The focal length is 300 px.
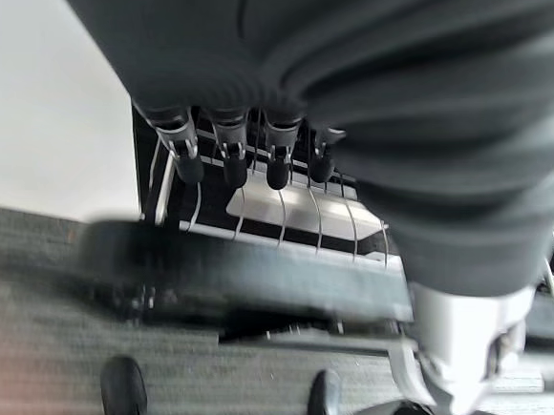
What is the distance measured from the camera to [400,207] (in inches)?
2.71

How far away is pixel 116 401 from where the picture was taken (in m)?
0.502

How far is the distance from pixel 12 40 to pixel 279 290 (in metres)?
0.344

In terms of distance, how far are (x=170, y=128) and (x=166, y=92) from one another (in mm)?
36

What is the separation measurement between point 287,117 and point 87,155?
44.9 cm

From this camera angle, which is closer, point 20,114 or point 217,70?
point 217,70

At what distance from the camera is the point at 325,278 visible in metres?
0.161

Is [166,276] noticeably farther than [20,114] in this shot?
No

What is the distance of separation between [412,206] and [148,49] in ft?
0.228

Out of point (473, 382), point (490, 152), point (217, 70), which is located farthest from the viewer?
point (473, 382)

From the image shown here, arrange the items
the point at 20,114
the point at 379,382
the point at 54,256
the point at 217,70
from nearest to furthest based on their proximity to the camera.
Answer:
the point at 217,70, the point at 20,114, the point at 54,256, the point at 379,382

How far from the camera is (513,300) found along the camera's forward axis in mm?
75

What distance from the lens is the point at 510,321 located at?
8.2cm

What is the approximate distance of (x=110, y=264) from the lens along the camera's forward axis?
0.421ft

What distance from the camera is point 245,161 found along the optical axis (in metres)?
0.170

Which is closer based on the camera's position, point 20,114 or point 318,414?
point 20,114

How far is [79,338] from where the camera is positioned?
55.3 centimetres

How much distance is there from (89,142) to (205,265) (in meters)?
0.399

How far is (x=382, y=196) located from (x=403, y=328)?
15.9 centimetres

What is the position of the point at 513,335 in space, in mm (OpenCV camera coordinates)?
(84, 46, 103)

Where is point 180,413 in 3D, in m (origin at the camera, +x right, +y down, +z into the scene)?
(-0.190, 0.402, 0.565)

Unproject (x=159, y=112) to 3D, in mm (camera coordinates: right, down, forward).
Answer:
(-41, -33, 107)

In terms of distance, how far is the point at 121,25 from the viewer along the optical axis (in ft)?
0.209
